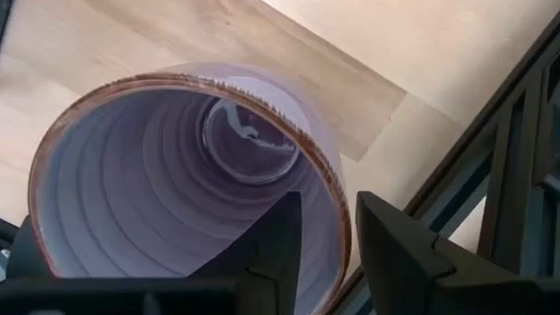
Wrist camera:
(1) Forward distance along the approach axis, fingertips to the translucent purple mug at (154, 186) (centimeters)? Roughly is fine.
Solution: Along the tool axis, the translucent purple mug at (154, 186) sits beyond the tool tip by 3 cm.
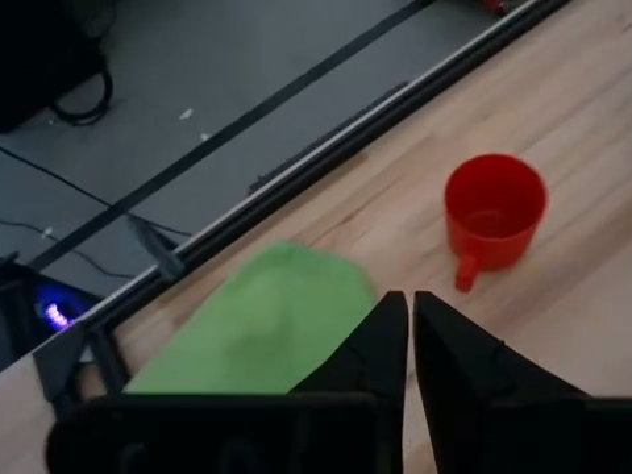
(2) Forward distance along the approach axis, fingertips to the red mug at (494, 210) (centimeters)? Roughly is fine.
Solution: Along the tool axis, the red mug at (494, 210) sits beyond the tool tip by 33 cm.
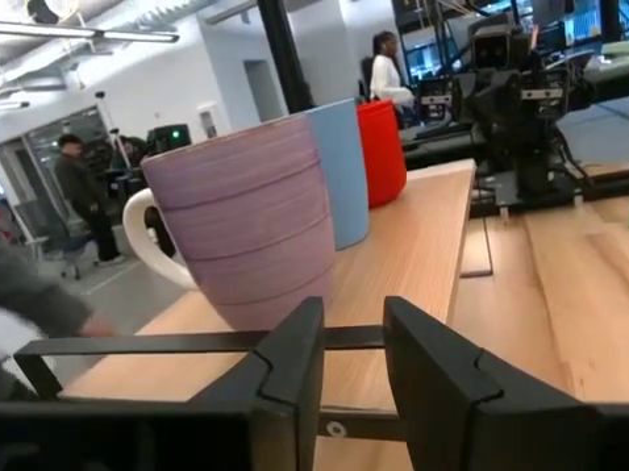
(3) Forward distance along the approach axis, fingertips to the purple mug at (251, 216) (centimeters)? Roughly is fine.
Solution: Along the tool axis, the purple mug at (251, 216) sits beyond the tool tip by 8 cm.
